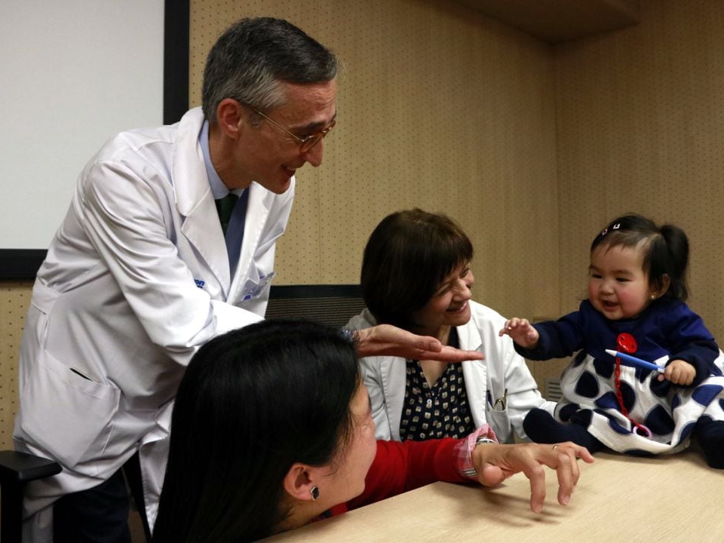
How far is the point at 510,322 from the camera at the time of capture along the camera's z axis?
1.47 m

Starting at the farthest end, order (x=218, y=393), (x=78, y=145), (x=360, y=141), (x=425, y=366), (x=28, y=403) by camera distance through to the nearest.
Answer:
(x=360, y=141) → (x=78, y=145) → (x=425, y=366) → (x=28, y=403) → (x=218, y=393)

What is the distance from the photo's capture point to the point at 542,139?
4.33 meters

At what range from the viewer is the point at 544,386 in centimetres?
404

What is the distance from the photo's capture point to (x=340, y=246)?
10.3 feet

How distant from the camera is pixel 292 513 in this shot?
905 millimetres

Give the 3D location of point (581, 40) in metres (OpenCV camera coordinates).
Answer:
(1.36, -1.43, 4.32)

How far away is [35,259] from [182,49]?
2.99 ft

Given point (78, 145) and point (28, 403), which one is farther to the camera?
point (78, 145)

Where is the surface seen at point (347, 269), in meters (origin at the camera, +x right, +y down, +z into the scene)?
(-0.07, -0.01, 3.17)

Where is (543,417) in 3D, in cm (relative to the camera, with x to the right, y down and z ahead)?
(34, 28, 132)

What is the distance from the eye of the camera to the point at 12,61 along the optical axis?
2.06 metres

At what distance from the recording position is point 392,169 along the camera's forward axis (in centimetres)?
338

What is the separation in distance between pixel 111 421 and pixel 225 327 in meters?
0.33

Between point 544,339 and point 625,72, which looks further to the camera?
point 625,72

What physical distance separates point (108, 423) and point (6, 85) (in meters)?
1.19

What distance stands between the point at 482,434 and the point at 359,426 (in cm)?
29

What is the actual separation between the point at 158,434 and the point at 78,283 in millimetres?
347

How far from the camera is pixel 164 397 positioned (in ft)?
4.89

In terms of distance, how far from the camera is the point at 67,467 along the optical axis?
137 centimetres

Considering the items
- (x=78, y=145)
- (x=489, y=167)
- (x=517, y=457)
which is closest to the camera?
(x=517, y=457)

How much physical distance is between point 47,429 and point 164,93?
141 centimetres

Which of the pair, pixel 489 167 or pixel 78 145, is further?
pixel 489 167
